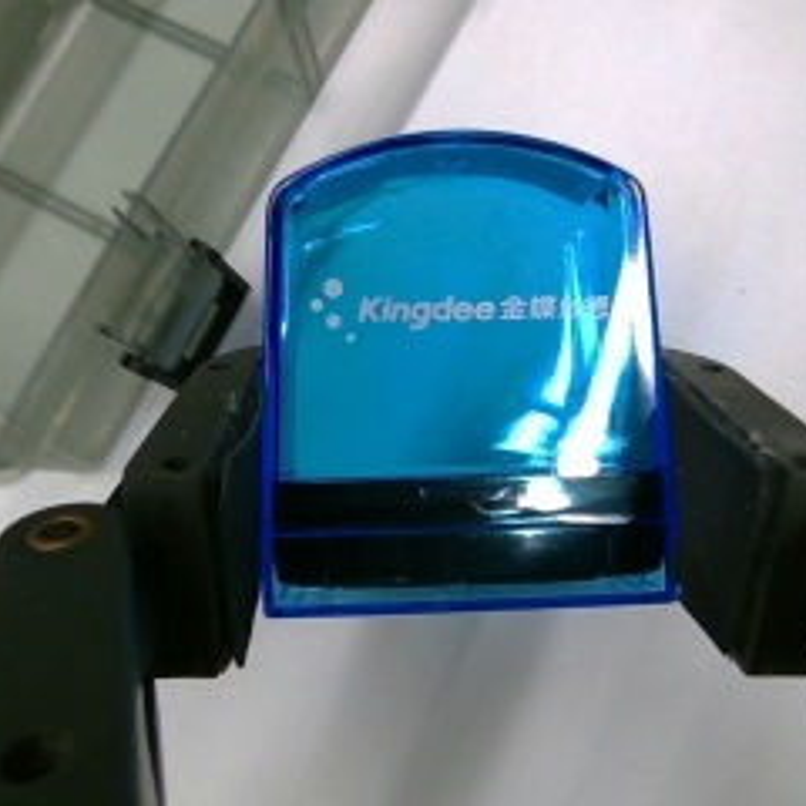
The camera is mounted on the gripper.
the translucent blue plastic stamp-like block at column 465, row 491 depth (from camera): 0.081 m
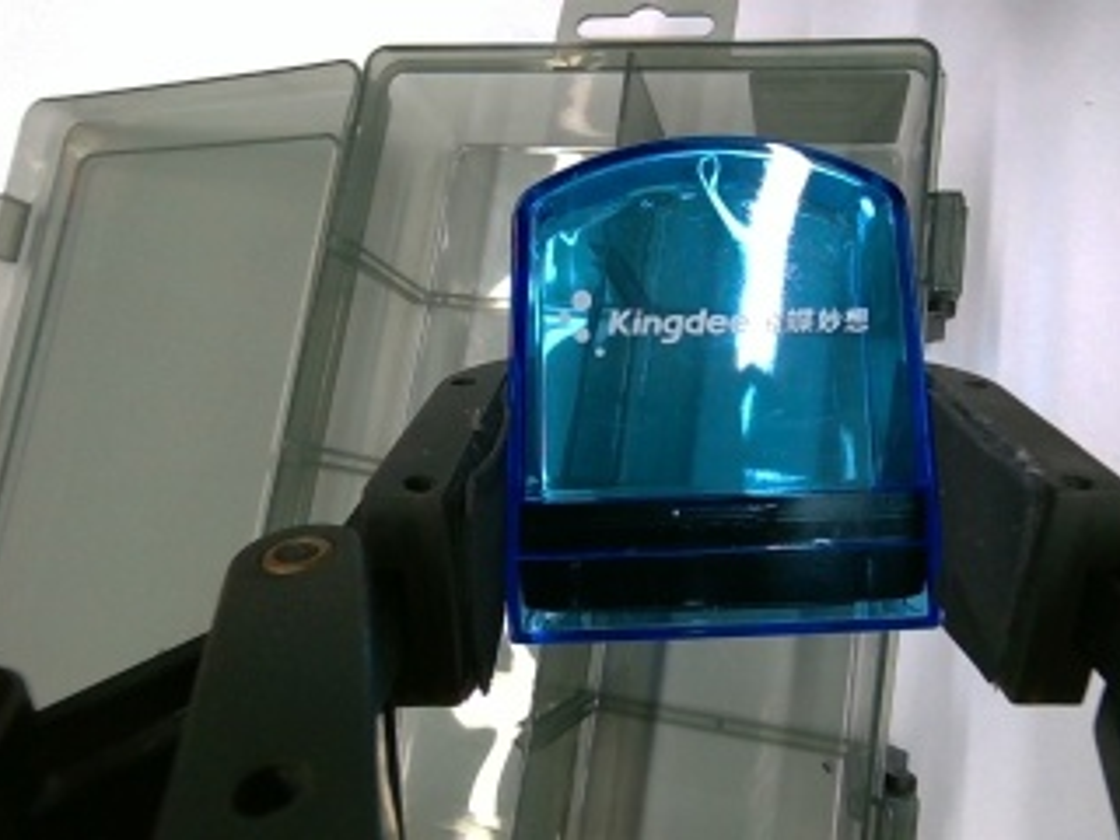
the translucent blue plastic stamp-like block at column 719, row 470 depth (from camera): 0.083 m
